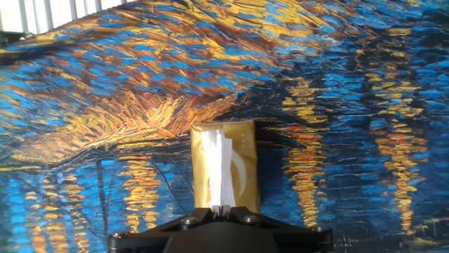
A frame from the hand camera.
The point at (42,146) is zero centimetres above the table.
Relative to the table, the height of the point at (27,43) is three centimetres.
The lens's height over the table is forty-seven centimetres.
